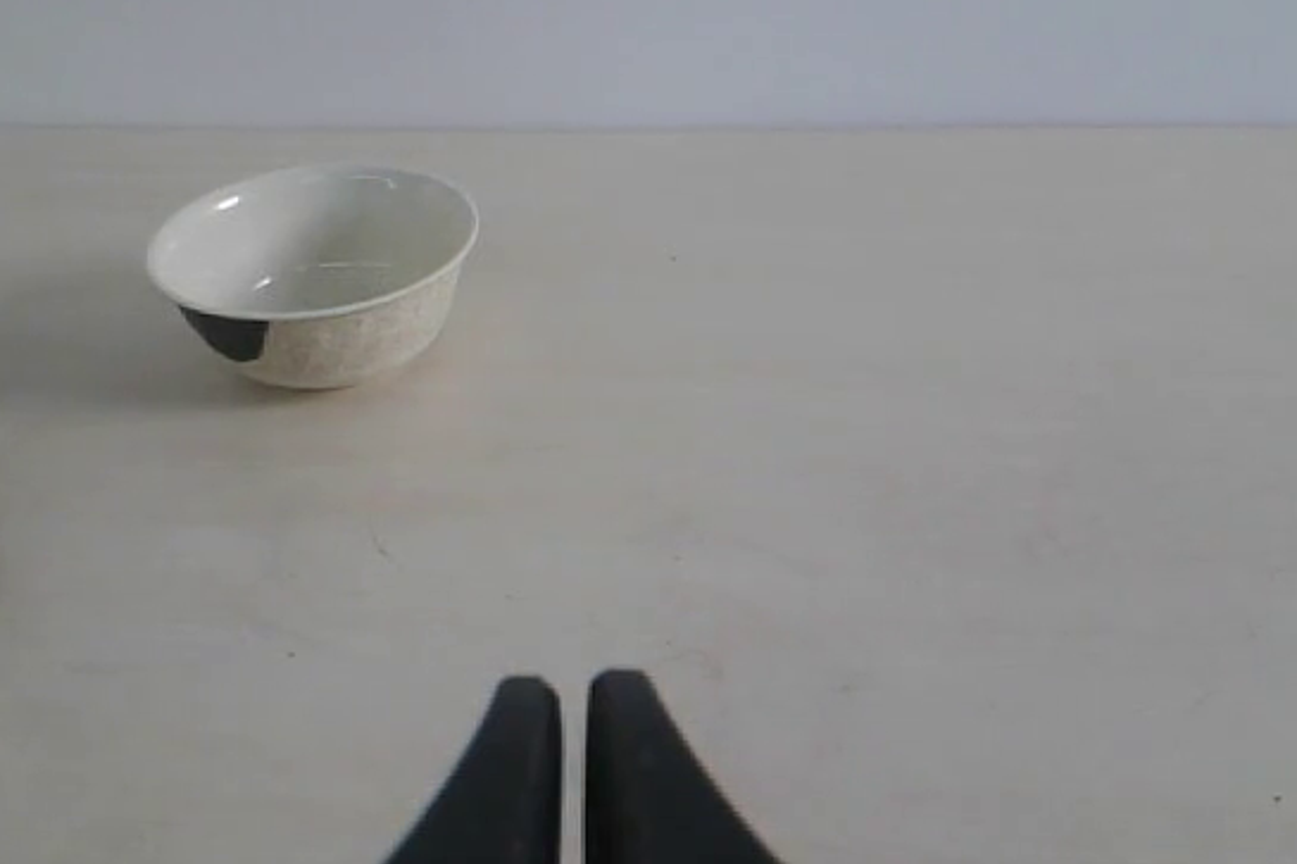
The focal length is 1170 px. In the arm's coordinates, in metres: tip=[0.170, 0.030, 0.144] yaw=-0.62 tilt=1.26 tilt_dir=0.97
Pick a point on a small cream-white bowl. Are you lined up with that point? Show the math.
Small cream-white bowl: at (312, 277)
Where the gripper would land if it went straight down: below the picture
Gap right in the picture ≈ -0.117 m
Gap up in the picture ≈ 0.365 m
Picture right, in the arm's axes = (cos(yaw), sin(yaw)) = (cos(-0.62), sin(-0.62)) = (0.814, -0.581)
Picture up, in the arm's axes = (-sin(yaw), cos(yaw)) = (0.581, 0.814)
Move = gap right × picture right + gap up × picture up = -0.117 × (0.814, -0.581) + 0.365 × (0.581, 0.814) = (0.117, 0.365) m
Goal = tip + move = (0.170, 0.030) + (0.117, 0.365) = (0.287, 0.395) m
Length of the move = √(0.117² + 0.365²) = 0.383 m
Lined up (within 0.02 m)? 0.383 ≥ 0.02, so no
